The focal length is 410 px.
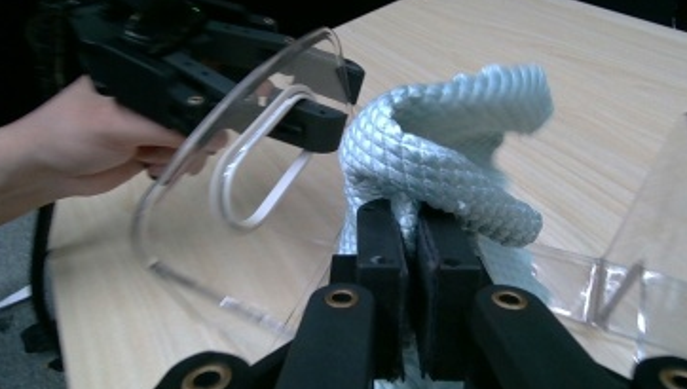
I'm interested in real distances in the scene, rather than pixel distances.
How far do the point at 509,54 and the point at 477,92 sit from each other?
0.379 m

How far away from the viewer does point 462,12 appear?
0.511 m

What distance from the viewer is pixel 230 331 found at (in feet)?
0.853

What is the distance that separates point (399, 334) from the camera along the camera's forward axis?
2.97 inches

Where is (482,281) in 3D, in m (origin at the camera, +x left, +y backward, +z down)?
(-0.025, -0.073, 0.016)

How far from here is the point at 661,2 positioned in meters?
1.221

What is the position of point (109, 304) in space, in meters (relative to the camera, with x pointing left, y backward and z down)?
(0.162, -0.289, 0.076)

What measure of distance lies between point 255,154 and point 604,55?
0.356m

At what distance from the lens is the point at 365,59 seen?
0.464 meters

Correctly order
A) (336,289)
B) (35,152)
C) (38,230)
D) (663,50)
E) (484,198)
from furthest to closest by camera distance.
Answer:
1. (663,50)
2. (38,230)
3. (35,152)
4. (484,198)
5. (336,289)

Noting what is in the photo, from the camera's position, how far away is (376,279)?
2.91 inches

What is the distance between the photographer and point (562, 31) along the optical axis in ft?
1.457

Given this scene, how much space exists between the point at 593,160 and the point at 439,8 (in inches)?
12.24

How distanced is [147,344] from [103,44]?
17.9cm

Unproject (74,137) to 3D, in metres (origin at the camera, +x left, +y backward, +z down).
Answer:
(0.138, -0.217, -0.029)

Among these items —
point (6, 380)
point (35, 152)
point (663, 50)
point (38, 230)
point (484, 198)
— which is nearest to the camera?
point (484, 198)

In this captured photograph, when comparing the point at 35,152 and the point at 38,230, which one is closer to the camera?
the point at 35,152

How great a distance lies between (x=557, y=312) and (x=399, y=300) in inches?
7.93

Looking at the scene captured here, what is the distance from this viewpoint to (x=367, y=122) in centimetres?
9.8

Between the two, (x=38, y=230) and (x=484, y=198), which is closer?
(x=484, y=198)

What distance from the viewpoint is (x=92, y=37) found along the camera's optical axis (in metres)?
0.188

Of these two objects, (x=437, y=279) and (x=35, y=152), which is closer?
(x=437, y=279)

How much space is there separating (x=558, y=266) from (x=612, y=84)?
217mm
